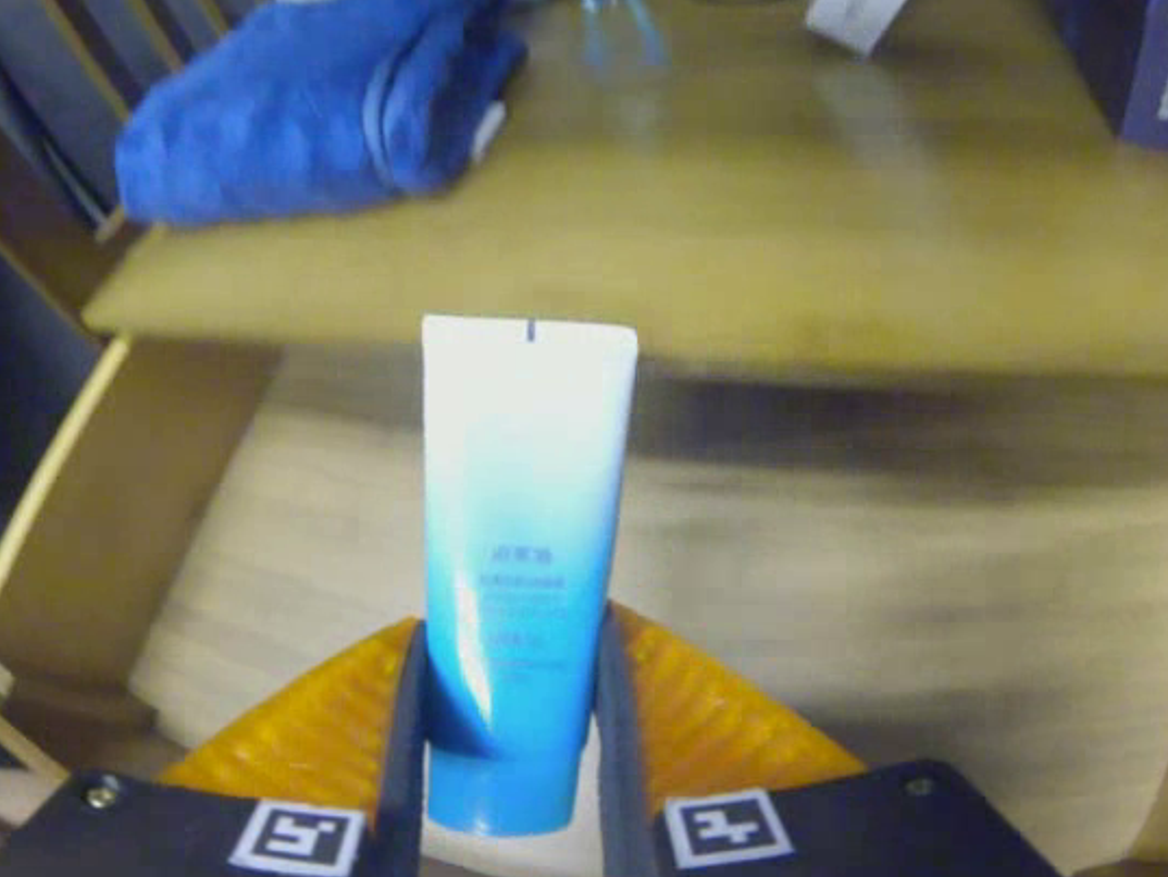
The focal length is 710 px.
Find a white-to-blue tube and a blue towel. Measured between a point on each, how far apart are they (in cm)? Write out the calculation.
White-to-blue tube: at (523, 377), depth ~ 11.5 cm
Blue towel: at (318, 116), depth ~ 23.3 cm
Difference across the image ~ 12.4 cm
Depth difference = 23.3 - 11.5 = 11.8 cm
Total distance = sqrt(difference across the image**2 + depth difference**2) = sqrt(12.4**2 + 11.8**2) = 17.1 cm
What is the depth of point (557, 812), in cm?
11.3
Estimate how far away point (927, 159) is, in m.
0.210
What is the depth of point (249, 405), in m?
0.364
